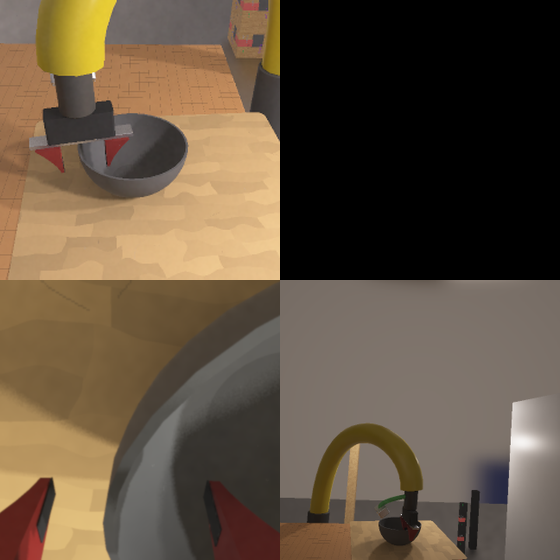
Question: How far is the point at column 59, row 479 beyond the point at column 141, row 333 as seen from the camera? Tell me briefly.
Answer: Depth difference is 4.5 cm.

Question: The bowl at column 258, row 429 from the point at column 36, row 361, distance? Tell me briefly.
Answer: 10.7 cm

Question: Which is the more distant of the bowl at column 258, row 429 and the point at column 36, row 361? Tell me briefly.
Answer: That's the bowl at column 258, row 429.

